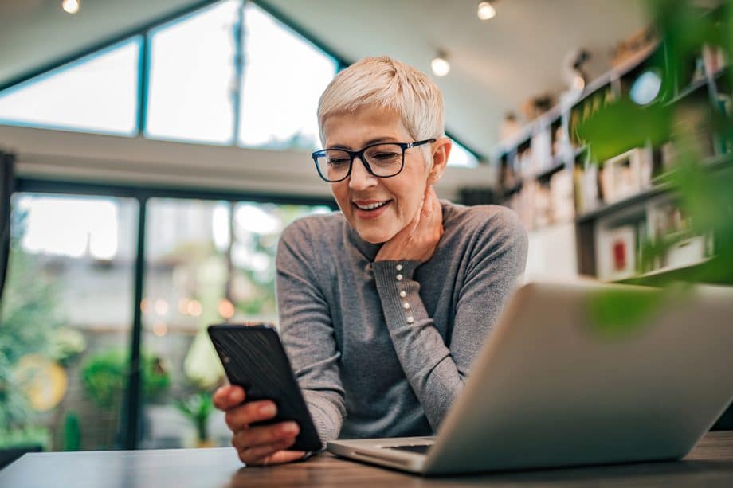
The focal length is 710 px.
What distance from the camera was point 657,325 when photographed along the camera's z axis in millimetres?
537

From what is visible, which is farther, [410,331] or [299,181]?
[299,181]

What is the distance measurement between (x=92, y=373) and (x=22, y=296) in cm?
72

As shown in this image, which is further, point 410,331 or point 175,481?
point 410,331

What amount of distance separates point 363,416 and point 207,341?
419 cm

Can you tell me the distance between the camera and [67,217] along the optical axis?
5.07 m

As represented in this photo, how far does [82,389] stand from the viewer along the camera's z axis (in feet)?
16.3

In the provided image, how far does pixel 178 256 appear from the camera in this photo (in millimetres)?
5254

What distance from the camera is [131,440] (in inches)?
193

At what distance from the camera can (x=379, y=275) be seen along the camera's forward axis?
125 cm

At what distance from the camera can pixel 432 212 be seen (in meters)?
1.35

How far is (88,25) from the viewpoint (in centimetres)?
486

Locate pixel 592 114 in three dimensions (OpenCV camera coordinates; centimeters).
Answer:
(8, -4, 24)

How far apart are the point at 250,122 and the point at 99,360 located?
2092 mm

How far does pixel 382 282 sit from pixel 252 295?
416 centimetres

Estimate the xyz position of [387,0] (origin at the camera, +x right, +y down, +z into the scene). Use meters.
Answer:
(0.14, -1.64, 4.76)

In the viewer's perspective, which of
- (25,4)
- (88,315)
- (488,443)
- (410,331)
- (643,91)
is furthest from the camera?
(88,315)

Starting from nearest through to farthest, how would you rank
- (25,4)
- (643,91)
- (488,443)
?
1. (643,91)
2. (488,443)
3. (25,4)

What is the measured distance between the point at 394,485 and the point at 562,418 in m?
0.15

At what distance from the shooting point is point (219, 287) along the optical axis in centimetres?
527

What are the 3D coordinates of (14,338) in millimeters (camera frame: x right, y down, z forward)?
(-2421, 653, 4879)

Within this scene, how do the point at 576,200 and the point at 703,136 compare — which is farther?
the point at 576,200

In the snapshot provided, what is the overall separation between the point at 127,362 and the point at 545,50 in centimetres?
354
